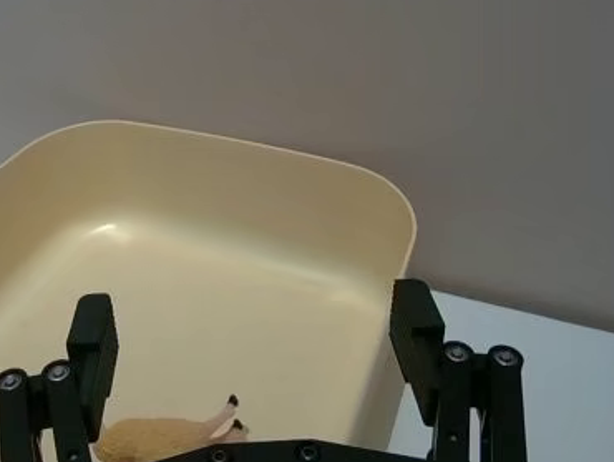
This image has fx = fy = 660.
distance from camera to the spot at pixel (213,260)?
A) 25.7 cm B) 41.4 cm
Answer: B
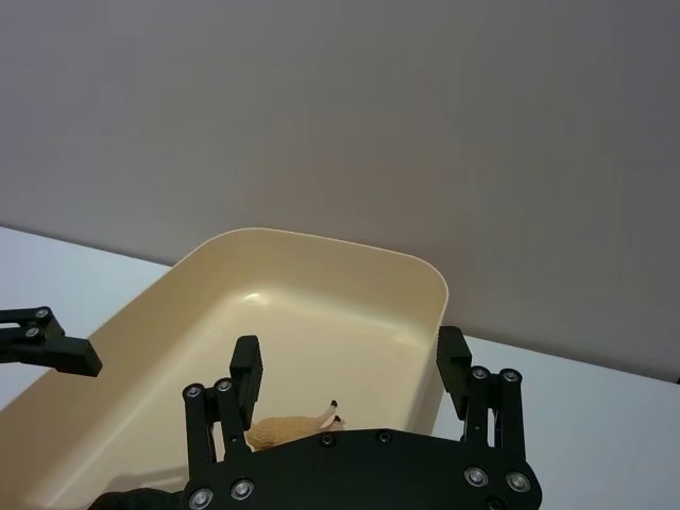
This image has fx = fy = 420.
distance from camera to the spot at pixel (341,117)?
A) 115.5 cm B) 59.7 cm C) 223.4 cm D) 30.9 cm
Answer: D
